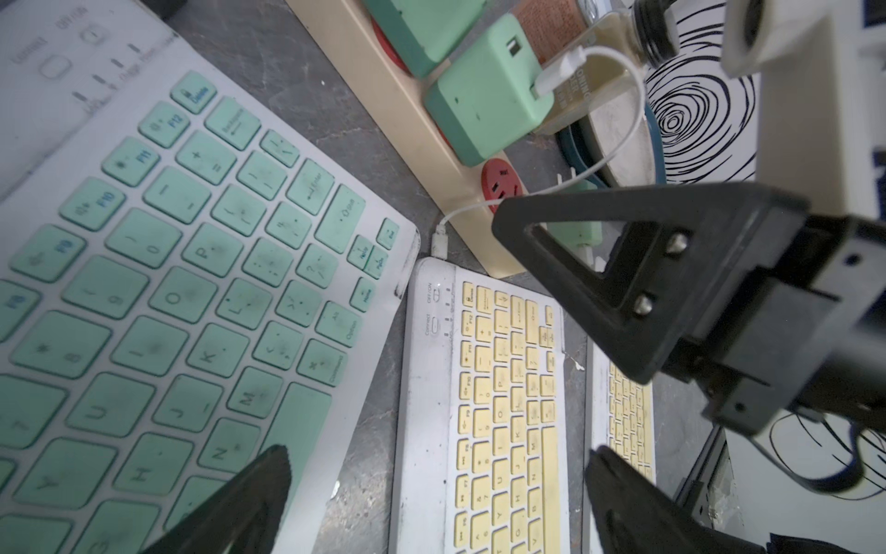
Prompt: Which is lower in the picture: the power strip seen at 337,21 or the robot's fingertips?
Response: the robot's fingertips

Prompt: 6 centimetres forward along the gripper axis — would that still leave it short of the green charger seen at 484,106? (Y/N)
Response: Y

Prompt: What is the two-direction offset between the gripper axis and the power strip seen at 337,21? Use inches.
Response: 1.8 to the left, then 4.8 up

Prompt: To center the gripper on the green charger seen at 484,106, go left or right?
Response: right

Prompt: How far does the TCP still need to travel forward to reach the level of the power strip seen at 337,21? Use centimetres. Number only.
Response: 11.1

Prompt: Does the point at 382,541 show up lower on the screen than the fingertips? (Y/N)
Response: Y

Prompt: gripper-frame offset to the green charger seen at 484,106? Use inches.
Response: 0.8 to the right, then 3.5 up, then 3.4 forward

